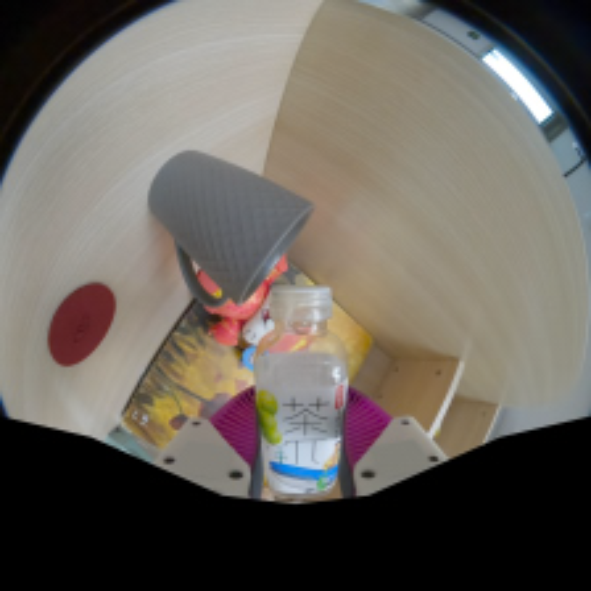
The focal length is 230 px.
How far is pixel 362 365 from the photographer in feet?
1.907

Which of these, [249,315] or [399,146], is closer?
[399,146]

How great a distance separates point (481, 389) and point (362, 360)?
35.3 centimetres

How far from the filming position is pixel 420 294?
1.039ft

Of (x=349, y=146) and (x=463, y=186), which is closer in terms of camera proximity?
(x=463, y=186)

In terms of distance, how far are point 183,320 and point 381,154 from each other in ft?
1.309

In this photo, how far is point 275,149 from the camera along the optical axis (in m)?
0.251

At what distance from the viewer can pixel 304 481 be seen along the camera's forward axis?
0.347 feet

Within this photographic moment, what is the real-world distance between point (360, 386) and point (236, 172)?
580 millimetres

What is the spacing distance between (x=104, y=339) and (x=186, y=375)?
227 millimetres

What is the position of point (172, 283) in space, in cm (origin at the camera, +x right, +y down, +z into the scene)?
(-16.8, -1.5, 28.3)

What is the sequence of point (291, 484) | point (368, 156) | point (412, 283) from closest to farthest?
point (291, 484), point (368, 156), point (412, 283)

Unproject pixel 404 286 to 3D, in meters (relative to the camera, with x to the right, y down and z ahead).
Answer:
(0.167, -0.013, 0.328)

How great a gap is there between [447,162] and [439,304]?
0.738 feet

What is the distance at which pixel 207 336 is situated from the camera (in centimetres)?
40.1

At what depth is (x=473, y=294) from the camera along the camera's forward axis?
240 millimetres

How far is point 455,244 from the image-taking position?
20.9 centimetres

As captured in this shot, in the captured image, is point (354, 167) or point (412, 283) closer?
point (354, 167)

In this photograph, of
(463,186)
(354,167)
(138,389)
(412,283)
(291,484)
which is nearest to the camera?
(291,484)

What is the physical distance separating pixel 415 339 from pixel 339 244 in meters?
0.264

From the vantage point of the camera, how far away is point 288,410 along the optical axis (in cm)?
10.8

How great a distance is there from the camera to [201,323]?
0.401 metres

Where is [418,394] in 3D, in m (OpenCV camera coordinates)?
(0.271, 0.221, 0.425)
